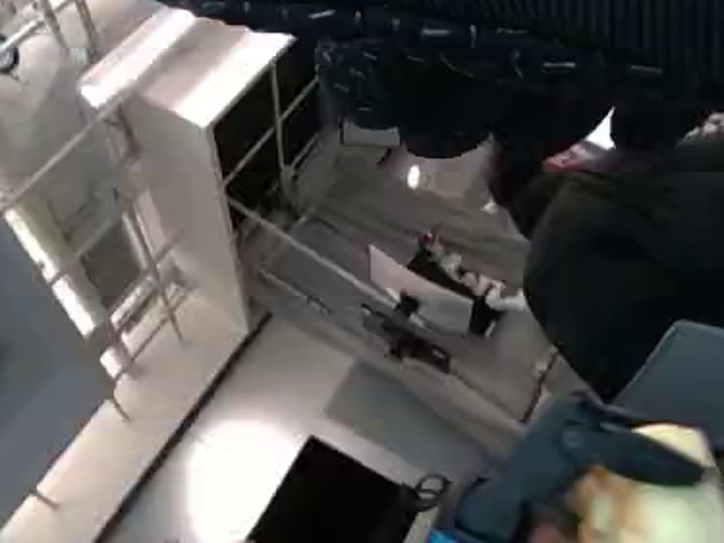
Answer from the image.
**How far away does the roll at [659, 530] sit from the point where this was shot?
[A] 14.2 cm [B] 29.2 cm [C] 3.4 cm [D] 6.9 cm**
B

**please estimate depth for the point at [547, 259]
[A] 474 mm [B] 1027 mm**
B

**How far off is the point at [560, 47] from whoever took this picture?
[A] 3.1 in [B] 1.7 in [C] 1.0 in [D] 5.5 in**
A

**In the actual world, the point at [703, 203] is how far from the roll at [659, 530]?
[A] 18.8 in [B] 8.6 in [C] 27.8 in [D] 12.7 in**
C

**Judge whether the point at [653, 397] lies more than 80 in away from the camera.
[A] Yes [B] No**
B

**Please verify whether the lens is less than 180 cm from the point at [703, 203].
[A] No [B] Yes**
B

